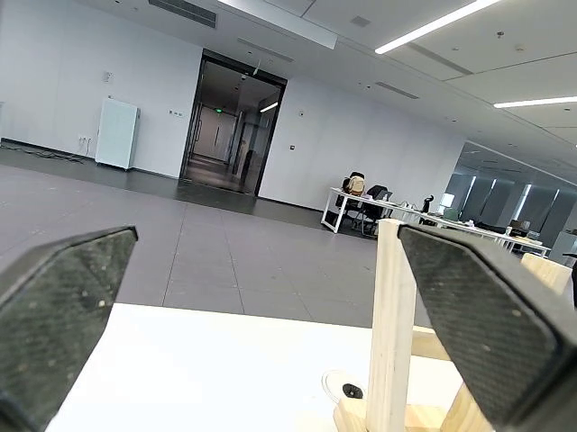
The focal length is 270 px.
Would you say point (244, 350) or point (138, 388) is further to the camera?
point (244, 350)

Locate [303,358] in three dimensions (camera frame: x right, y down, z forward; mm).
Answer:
(27, 193, 396)

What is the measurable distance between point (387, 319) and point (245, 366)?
200 millimetres

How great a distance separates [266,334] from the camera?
0.427 meters

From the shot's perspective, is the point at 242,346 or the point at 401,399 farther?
the point at 242,346

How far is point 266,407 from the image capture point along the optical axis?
301 millimetres

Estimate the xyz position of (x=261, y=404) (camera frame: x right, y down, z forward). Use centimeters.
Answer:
(-2.6, 19.8, 30.3)

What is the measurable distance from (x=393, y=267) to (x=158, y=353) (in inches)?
11.45

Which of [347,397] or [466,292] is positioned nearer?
[466,292]

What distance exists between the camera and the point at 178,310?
42.1 centimetres

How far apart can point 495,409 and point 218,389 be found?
1.032 feet

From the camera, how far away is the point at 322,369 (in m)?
0.385

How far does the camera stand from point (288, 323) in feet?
1.546

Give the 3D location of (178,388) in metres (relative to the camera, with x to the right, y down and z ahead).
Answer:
(-0.113, 0.175, 0.294)

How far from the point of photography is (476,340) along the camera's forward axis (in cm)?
6.0

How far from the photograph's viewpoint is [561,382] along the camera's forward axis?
0.043m

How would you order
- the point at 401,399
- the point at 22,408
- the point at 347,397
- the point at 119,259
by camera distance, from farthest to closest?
1. the point at 347,397
2. the point at 401,399
3. the point at 119,259
4. the point at 22,408

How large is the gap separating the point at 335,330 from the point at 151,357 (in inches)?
11.85

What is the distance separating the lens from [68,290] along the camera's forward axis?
62mm

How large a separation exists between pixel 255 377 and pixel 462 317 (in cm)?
32.9

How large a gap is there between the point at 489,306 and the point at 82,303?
0.093 meters

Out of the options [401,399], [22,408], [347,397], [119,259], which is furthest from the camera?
[347,397]

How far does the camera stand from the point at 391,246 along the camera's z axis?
0.243 m
